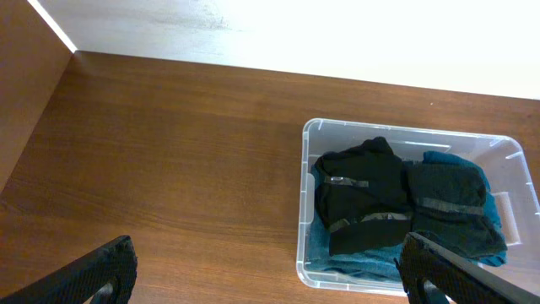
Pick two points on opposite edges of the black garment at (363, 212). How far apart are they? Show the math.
True size: about 17.0 cm
Endpoints: (351, 148), (371, 248)
Size in the image = sqrt((371 - 351)^2 + (248 - 148)^2) = 102 px
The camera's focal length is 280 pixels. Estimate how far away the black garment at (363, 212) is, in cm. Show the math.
Depth = focal length * true size / size in the image = 280 * 17.0 / 102 = 46.7 cm
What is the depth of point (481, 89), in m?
0.677
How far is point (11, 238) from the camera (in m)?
0.531
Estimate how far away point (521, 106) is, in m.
0.678
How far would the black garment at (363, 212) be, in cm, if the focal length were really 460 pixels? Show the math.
Depth = focal length * true size / size in the image = 460 * 17.0 / 102 = 76.7 cm
